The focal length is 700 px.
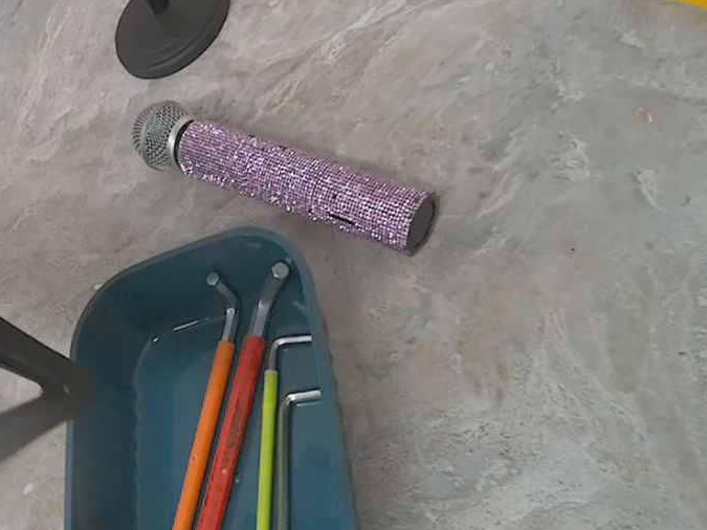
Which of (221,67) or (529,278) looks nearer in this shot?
(529,278)

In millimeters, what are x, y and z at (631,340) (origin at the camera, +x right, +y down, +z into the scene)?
(134, 38, 427)

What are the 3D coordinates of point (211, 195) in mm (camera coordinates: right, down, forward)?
(-116, -51, 555)

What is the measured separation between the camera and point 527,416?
0.425 m

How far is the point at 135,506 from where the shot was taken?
0.453 meters

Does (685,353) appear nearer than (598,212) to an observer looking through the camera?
Yes

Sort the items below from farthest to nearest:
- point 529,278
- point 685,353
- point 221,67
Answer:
point 221,67, point 529,278, point 685,353

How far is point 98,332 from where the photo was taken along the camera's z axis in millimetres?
464

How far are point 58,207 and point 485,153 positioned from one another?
0.364 metres

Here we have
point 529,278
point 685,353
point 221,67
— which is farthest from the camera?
point 221,67

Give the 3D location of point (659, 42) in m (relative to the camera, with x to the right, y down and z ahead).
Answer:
(0.169, -0.123, 0.496)

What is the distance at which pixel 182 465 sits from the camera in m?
0.460

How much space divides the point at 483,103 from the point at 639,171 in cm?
10.2

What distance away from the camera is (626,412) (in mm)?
413

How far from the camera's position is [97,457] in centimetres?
43.9

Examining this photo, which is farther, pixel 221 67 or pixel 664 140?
pixel 221 67

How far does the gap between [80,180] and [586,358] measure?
1.395 feet

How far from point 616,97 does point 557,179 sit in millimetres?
58

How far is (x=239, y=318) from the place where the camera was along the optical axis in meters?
0.486

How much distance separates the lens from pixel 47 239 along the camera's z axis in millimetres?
593

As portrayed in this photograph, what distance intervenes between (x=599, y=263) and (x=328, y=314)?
0.155 m

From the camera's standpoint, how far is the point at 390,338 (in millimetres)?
466

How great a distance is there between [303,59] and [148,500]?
1.127 feet
